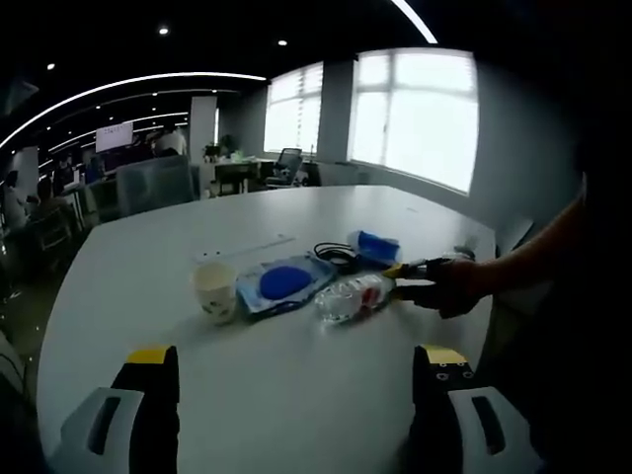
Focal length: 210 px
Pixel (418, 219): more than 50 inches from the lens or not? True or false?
false
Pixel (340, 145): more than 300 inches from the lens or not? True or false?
false
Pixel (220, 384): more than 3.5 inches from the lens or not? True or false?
true
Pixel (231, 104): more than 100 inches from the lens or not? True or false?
true
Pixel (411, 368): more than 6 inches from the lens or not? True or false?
true
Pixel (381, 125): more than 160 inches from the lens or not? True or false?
false
